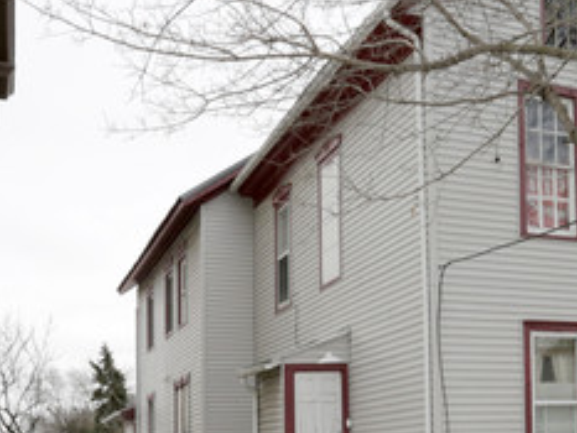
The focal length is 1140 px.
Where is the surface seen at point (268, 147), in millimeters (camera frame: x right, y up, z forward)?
(-294, 1133, 19047)

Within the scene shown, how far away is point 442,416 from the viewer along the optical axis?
13608mm

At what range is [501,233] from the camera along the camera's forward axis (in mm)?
14325

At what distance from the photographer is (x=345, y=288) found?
16986 millimetres

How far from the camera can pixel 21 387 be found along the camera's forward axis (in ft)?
135

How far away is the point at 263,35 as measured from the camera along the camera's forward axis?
8.23m

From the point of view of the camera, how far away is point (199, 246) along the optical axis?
22604mm

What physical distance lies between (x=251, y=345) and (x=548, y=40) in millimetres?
11089

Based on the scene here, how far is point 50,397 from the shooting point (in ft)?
196

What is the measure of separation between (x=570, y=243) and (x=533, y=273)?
0.71 m

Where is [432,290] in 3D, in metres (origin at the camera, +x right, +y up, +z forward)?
(1.74, -0.90, 13.78)

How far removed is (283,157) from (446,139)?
5.93 metres

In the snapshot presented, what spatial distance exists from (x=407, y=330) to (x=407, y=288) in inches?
20.9

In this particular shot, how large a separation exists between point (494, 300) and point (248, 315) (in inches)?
345

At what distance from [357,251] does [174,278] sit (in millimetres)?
10300

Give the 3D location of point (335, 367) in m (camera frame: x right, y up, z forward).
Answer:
(0.69, -2.17, 16.48)

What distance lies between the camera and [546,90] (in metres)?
8.64

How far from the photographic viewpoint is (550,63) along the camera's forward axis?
45.6 feet
